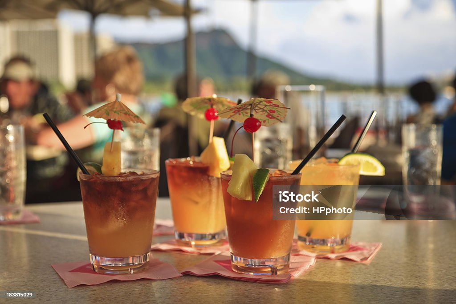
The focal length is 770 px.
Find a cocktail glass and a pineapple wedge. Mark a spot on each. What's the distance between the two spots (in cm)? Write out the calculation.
Cocktail glass: at (258, 229), depth: about 86.8 cm
Pineapple wedge: at (242, 177), depth: about 84.9 cm
Difference across the image: about 6.2 cm
Depth difference = 86.8 - 84.9 = 1.9 cm
Straight-line distance = sqrt(difference across the image^2 + depth difference^2) = sqrt(6.2^2 + 1.9^2) = 6.5 cm
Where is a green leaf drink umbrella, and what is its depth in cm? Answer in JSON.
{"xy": [255, 115], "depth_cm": 90.4}
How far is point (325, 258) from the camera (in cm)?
97.1
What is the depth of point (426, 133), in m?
1.34
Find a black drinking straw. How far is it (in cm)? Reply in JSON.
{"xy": [65, 144], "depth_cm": 89.8}
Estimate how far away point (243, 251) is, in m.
0.88
